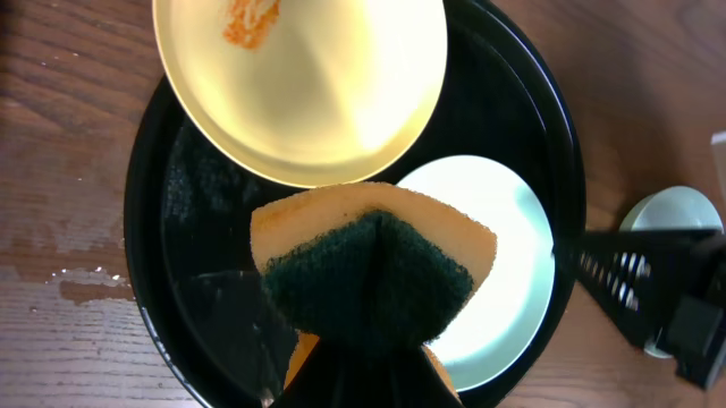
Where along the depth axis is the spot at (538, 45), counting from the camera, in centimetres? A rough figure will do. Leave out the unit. 34
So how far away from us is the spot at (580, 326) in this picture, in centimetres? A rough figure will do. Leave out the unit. 38
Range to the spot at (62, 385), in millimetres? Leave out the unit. 218
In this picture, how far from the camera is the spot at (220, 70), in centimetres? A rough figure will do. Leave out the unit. 22
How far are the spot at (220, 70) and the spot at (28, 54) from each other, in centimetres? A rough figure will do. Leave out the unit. 10
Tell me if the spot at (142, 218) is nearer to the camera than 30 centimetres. Yep.
